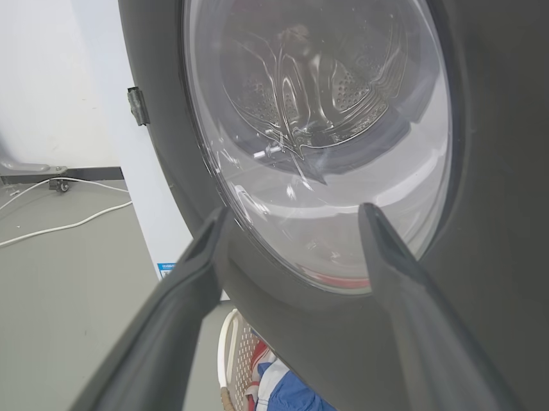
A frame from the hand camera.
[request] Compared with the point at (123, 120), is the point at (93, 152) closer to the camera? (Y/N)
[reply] N
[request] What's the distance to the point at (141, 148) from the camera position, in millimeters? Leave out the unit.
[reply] 468
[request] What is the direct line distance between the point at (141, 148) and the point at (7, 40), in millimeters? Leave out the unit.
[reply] 801
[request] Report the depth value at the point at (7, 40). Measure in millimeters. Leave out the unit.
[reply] 901
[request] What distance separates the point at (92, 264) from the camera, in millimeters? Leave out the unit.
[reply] 833
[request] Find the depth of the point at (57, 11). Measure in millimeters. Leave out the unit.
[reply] 854
